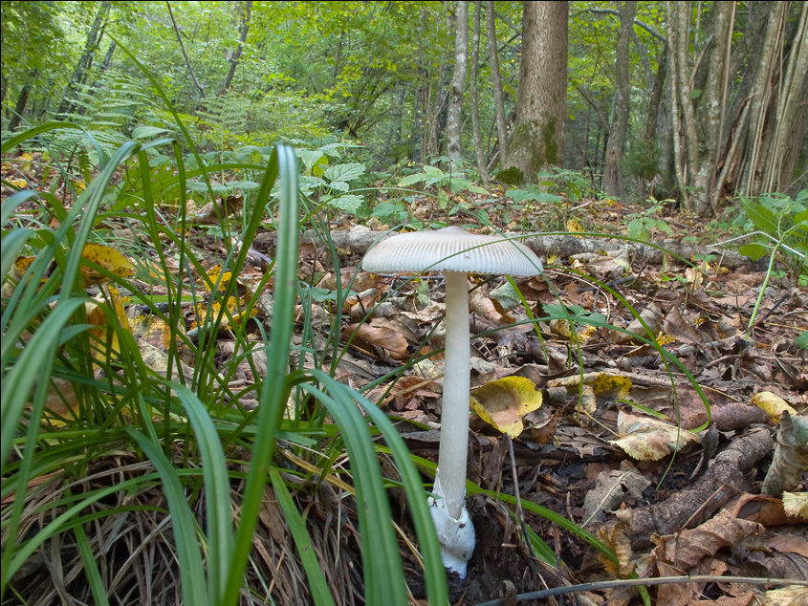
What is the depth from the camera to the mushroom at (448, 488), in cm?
29.5
